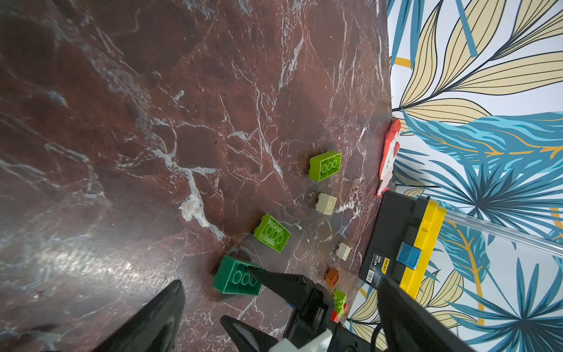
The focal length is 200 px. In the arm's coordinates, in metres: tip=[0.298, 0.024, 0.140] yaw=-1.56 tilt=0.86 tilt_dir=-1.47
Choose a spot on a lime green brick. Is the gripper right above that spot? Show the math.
Lime green brick: pixel (325, 163)
Where the gripper would land: (173, 199)
Error right in the image ≈ 0.217 m
Error up in the image ≈ -0.021 m, ignoring height (the point only appears above the landing spot because of the viewpoint)
Image right, in the arm's axes = (cos(yaw), sin(yaw)) = (cos(-1.56), sin(-1.56)) = (0.011, -1.000)
Image up, in the arm's axes = (-sin(yaw), cos(yaw)) = (1.000, 0.011)
Move = error right * image right + error up * image up = 0.217 * (0.011, -1.000) + (-0.021) * (1.000, 0.011) = (-0.019, -0.217) m
Target = tip + move = (0.298, 0.024) + (-0.019, -0.217) = (0.279, -0.193) m
Distance to move = sqrt((-0.019)^2 + (-0.217)^2) = 0.218 m
Lined up (within 0.02 m)? 0.218 >= 0.02, so no
